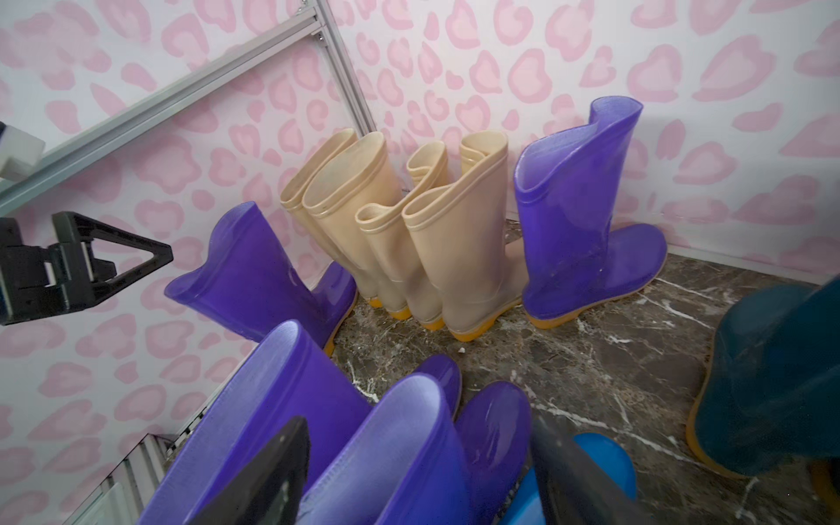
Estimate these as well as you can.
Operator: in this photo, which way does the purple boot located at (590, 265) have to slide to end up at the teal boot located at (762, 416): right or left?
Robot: right
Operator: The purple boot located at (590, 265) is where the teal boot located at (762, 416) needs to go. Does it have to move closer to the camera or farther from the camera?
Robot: farther
